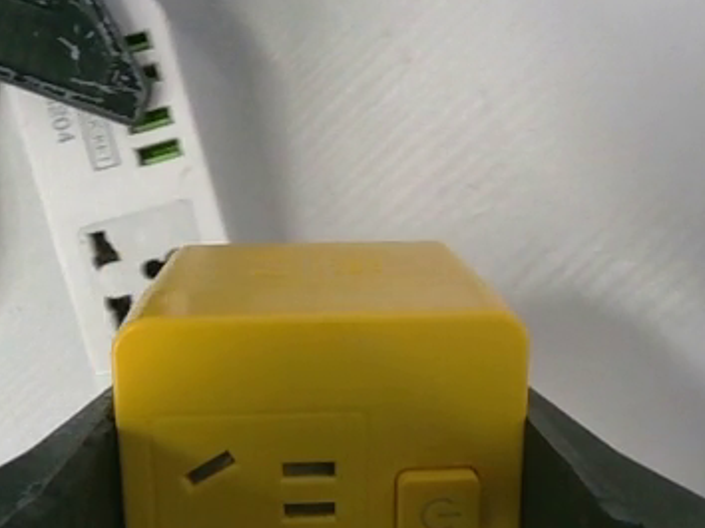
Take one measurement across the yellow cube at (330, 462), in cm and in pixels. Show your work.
Actual size ~ 5.4 cm
Edge pixels: (121, 466), (517, 460)
Apparent size = sqrt((517 - 121)**2 + (466 - 460)**2) = 396 px
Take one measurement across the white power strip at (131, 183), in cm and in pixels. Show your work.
Actual size ~ 4.9 cm
Edge pixels: (44, 211), (203, 161)
Apparent size = sqrt((203 - 44)**2 + (211 - 161)**2) = 167 px
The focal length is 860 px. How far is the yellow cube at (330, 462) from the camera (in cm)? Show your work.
Distance = focal length * actual size / apparent size = 860 * 5.4 / 396 = 11.7 cm
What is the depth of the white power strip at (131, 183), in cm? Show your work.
Distance = focal length * actual size / apparent size = 860 * 4.9 / 167 = 25.2 cm
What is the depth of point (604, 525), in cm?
9.1
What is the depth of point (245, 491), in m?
0.117
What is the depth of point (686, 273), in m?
0.239
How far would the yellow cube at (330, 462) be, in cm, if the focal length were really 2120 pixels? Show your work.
Distance = focal length * actual size / apparent size = 2120 * 5.4 / 396 = 28.9 cm
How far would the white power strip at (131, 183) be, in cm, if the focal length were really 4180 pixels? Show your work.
Distance = focal length * actual size / apparent size = 4180 * 4.9 / 167 = 122.6 cm
